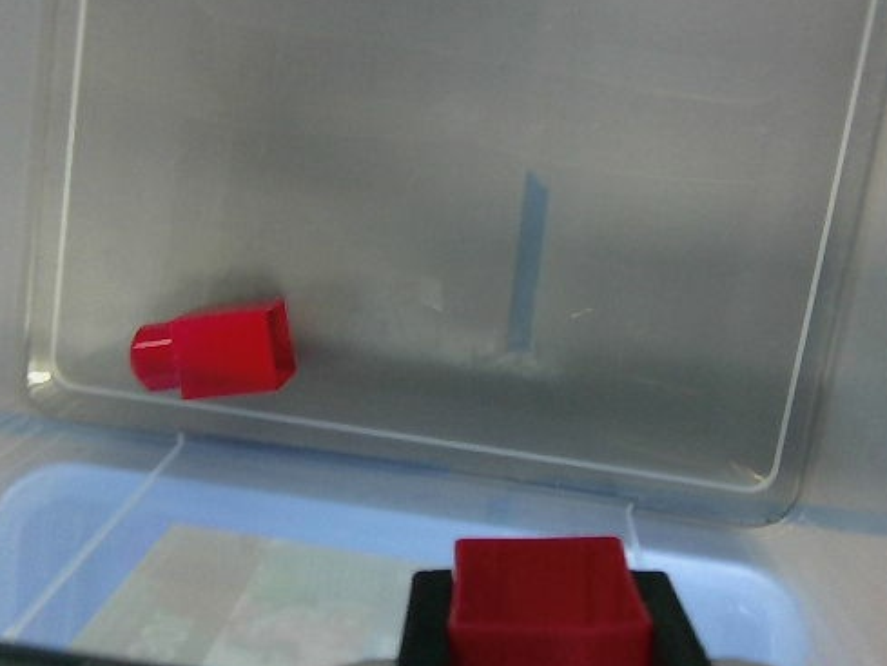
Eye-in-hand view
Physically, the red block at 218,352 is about 6 centimeters in length.
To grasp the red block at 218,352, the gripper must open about 3 centimeters.
